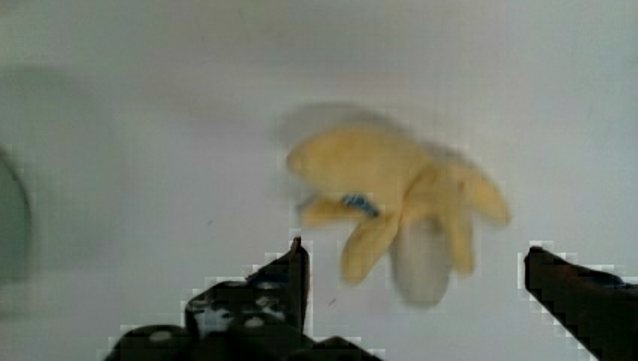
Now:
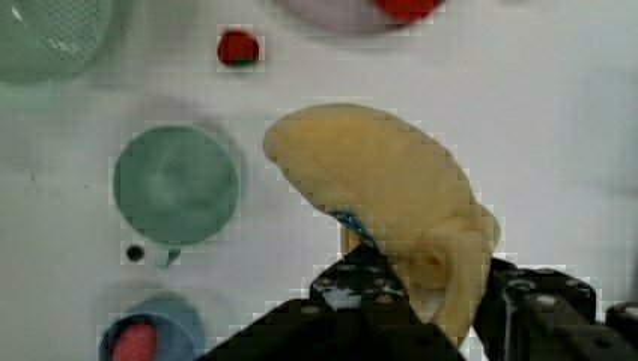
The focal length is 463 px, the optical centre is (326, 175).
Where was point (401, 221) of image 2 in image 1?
moved
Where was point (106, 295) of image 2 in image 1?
out of view
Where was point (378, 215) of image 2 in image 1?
moved
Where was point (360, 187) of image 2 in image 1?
moved
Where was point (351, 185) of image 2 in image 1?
moved
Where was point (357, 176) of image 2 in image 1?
moved
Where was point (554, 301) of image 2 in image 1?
on the gripper
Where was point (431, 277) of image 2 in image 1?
moved
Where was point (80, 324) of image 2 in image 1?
out of view
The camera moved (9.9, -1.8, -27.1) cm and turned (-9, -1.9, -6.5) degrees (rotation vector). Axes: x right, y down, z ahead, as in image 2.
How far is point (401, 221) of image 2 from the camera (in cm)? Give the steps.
In image 1: it moved, so can't triangulate
Depth by eye ≈ 14.8 cm
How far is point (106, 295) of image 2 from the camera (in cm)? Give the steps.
In image 1: out of view, so can't triangulate
Depth by eye ≈ 50.6 cm
